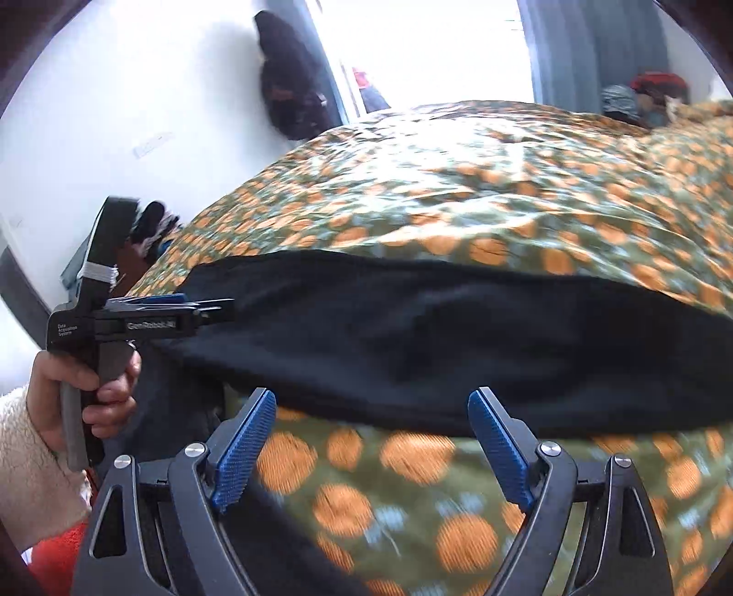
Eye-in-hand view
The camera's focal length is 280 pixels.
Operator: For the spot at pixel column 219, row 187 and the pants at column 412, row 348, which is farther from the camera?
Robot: spot at pixel column 219, row 187
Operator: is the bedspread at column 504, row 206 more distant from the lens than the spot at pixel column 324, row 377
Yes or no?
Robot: Yes.
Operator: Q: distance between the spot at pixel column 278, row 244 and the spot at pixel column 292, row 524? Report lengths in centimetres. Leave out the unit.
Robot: 40.2
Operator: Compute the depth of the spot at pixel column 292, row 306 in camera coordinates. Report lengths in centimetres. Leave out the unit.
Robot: 31.6
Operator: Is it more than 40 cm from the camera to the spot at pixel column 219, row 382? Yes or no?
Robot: No.
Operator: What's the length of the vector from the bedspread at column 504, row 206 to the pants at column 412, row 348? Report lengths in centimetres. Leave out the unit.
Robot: 28.6
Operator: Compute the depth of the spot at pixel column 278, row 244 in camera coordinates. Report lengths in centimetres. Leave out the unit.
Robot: 44.0
